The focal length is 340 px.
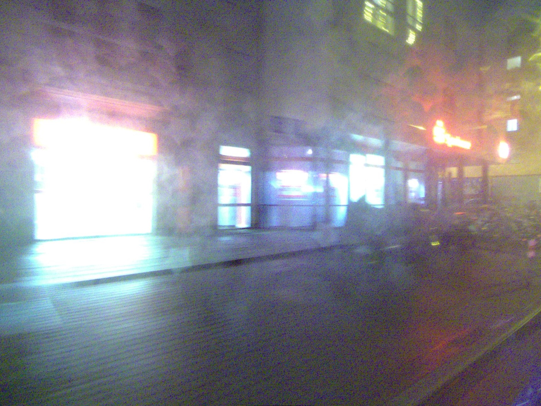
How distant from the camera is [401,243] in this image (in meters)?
6.96

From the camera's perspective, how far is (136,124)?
9737 mm

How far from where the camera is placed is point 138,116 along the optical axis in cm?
977

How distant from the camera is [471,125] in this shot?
15.8 m

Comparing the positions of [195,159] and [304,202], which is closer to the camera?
[195,159]

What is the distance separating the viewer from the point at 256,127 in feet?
40.3

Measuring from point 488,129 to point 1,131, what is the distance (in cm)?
1994

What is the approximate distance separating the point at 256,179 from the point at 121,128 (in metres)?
4.74

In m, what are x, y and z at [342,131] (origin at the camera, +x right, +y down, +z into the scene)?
(2.34, -2.24, 10.89)

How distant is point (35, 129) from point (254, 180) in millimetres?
6488

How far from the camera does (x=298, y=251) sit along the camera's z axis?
7909 mm

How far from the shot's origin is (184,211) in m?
10.1

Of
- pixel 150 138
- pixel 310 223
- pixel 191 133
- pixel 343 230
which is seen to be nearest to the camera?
pixel 343 230

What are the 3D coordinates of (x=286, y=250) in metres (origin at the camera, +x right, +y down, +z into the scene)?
(0.39, 1.07, 7.90)

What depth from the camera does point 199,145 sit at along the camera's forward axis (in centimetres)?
1095

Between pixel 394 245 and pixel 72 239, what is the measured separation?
8129 mm

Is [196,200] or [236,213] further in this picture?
[236,213]

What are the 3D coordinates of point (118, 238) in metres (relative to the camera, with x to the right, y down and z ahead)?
(-4.16, 0.92, 9.40)

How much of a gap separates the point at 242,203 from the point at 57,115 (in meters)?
5.95

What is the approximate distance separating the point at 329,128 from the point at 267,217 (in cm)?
399

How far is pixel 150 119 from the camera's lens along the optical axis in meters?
9.96

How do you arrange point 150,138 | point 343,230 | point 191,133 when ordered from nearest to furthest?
point 343,230
point 150,138
point 191,133
